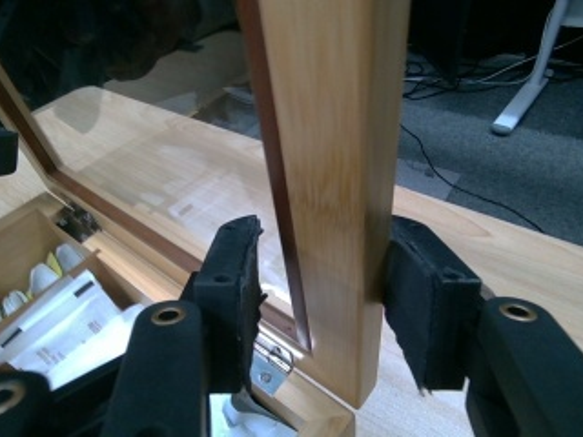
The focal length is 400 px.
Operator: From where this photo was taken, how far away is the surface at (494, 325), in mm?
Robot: About 65 mm from the camera.
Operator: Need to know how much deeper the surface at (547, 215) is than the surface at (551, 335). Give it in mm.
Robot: Roughly 1074 mm.
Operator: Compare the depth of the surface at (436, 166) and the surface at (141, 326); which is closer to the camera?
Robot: The surface at (141, 326) is closer to the camera.
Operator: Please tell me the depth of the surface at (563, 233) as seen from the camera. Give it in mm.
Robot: Estimated at 1084 mm.
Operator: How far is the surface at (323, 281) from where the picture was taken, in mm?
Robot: Approximately 90 mm.
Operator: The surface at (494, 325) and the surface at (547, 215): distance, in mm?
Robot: I get 1278 mm.
